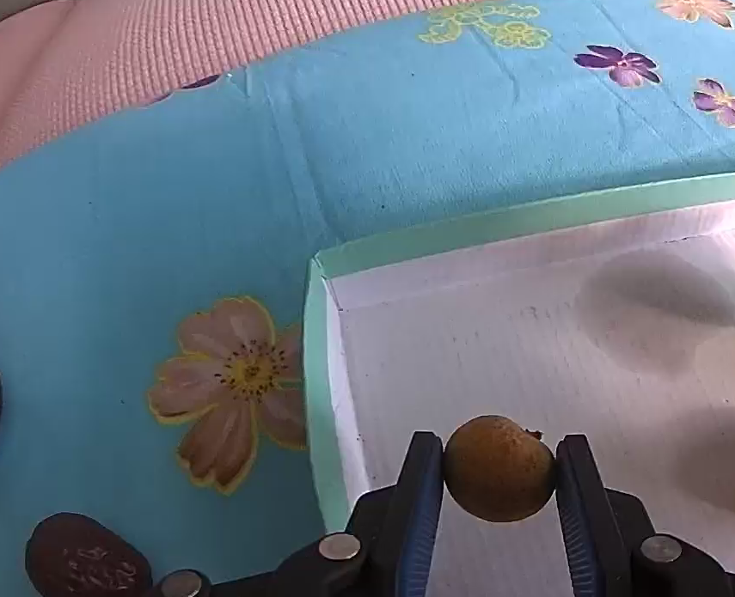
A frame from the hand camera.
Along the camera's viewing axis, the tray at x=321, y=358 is 14.8 cm out.
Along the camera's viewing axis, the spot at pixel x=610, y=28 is 27.6 cm out.
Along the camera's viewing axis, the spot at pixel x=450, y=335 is 17.4 cm out.
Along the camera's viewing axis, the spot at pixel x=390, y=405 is 16.4 cm out.
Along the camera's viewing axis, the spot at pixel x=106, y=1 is 45.5 cm out.
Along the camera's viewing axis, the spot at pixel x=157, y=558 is 15.1 cm out.
